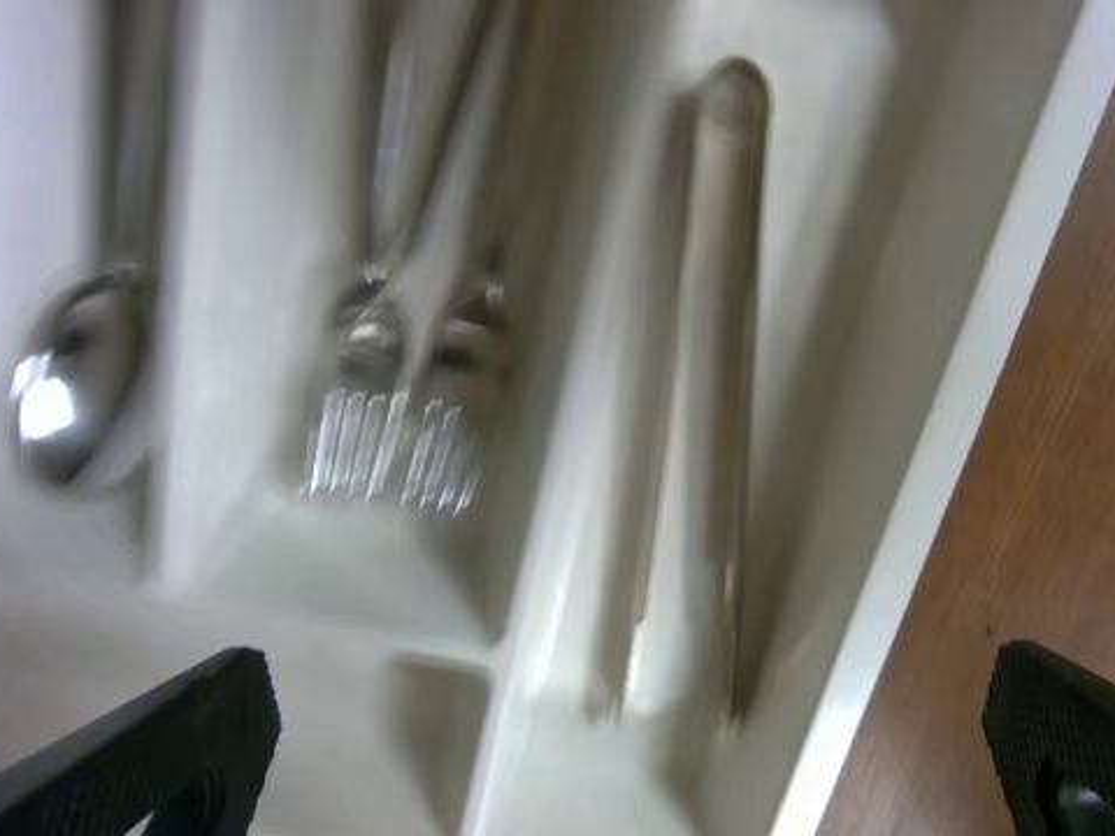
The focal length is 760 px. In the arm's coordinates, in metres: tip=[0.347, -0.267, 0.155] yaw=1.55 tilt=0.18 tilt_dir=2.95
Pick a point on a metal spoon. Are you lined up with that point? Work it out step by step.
Metal spoon: pixel (80, 372)
Going straight down, the gripper lands at: (619, 388)
Gap right in the picture ≈ -0.172 m
Gap up in the picture ≈ 0.006 m
Picture right, in the arm's axes = (cos(yaw), sin(yaw)) = (cos(1.55), sin(1.55)) = (0.021, 1.000)
Picture up, in the arm's axes = (-sin(yaw), cos(yaw)) = (-1.000, 0.021)
Move = gap right * picture right + gap up * picture up = -0.172 * (0.021, 1.000) + 0.006 * (-1.000, 0.021) = (-0.010, -0.172) m
New position = tip + move = (0.347, -0.267) + (-0.010, -0.172) = (0.337, -0.439) m
Distance to move = sqrt((-0.010)^2 + (-0.172)^2) = 0.172 m
Lined up (within 0.02 m)? 0.172 >= 0.02, so no
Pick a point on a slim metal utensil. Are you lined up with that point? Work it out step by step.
Slim metal utensil: pixel (358, 421)
Going straight down, the gripper lands at: (619, 388)
Gap right in the picture ≈ -0.085 m
Gap up in the picture ≈ -0.010 m
Picture right, in the arm's axes = (cos(yaw), sin(yaw)) = (cos(1.55), sin(1.55)) = (0.021, 1.000)
Picture up, in the arm's axes = (-sin(yaw), cos(yaw)) = (-1.000, 0.021)
Move = gap right * picture right + gap up * picture up = -0.085 * (0.021, 1.000) + (-0.010) * (-1.000, 0.021) = (0.008, -0.085) m
New position = tip + move = (0.347, -0.267) + (0.008, -0.085) = (0.355, -0.352) m
Distance to move = sqrt(0.008^2 + (-0.085)^2) = 0.085 m
Lined up (within 0.02 m)? 0.085 >= 0.02, so no
